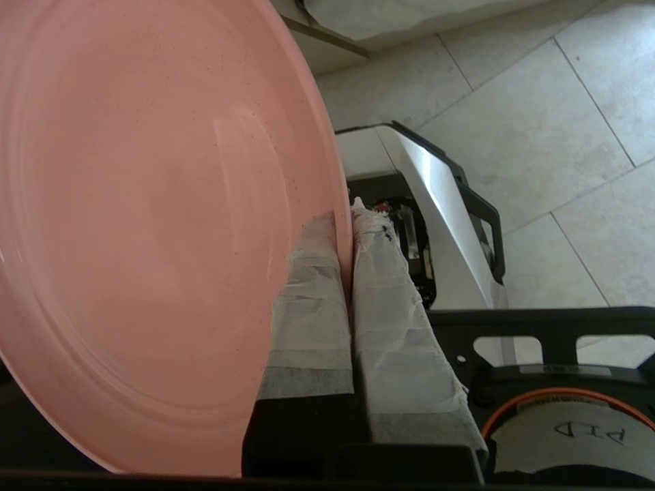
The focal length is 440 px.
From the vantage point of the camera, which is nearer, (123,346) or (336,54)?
(123,346)

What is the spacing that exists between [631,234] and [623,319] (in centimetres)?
91.2

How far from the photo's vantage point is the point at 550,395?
0.232 metres

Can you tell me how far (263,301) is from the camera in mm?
184

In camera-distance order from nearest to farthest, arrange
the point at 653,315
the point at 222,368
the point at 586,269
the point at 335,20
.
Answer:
the point at 222,368
the point at 653,315
the point at 335,20
the point at 586,269

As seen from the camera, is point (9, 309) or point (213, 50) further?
point (9, 309)

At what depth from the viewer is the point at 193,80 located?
0.569 ft

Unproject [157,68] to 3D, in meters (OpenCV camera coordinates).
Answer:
(-0.069, -0.072, 0.176)

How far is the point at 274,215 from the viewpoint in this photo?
17.6 centimetres

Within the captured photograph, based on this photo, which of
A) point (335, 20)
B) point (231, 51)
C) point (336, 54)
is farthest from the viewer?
point (336, 54)

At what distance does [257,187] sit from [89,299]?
10.4 centimetres

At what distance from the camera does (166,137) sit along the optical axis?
0.622ft

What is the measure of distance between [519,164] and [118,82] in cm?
100.5

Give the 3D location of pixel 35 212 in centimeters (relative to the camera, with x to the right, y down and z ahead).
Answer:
(-13.8, -1.6, 20.1)

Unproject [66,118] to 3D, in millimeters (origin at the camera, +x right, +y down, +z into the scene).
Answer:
(-117, -57, 191)

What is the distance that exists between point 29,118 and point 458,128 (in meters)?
1.001

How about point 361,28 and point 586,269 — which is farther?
point 586,269

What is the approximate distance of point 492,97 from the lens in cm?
101.8

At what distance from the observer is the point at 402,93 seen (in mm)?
1085

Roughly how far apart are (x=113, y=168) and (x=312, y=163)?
10.4cm

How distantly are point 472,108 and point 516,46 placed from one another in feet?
0.499

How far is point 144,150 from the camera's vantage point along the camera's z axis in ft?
0.639

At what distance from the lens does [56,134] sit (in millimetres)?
194
